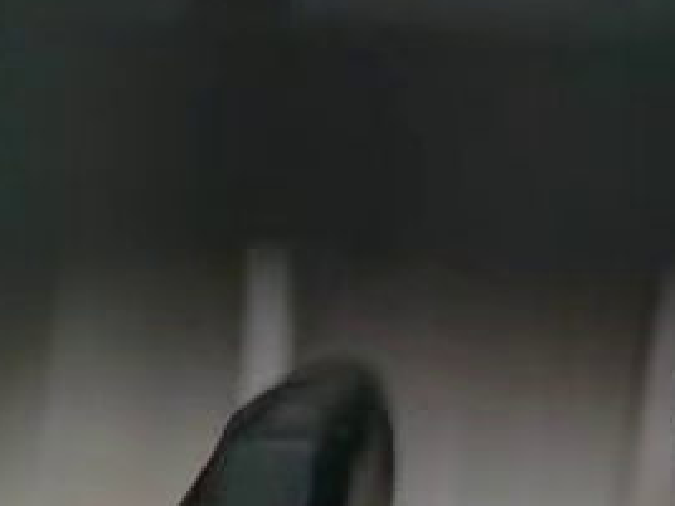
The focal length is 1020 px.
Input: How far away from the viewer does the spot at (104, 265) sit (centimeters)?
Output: 83.9 cm.
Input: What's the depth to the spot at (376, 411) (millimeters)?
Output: 82 mm.
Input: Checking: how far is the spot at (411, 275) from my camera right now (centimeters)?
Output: 80.6 cm.
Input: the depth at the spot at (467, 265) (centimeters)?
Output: 79.3 cm.
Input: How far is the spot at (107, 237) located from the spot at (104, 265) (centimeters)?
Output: 2.5 cm.
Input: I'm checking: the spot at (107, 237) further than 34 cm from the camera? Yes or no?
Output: Yes.
